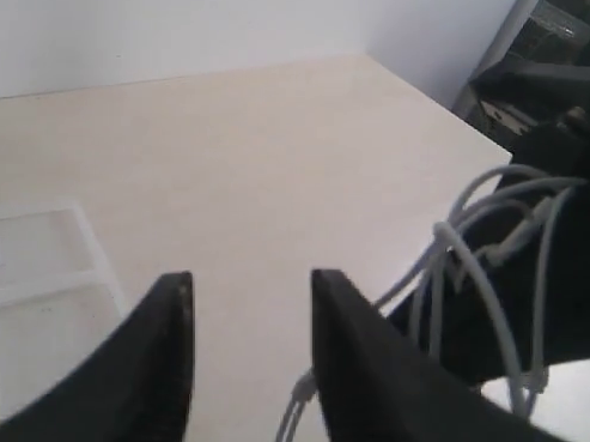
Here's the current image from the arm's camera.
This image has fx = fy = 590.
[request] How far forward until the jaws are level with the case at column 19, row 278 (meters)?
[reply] The axial distance from the jaws to the case at column 19, row 278 is 0.319 m.
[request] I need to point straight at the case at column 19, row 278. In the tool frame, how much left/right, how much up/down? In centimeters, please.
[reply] To line the gripper up with the case at column 19, row 278 in its own frame, it should move 18.7 cm left and 19.2 cm down.
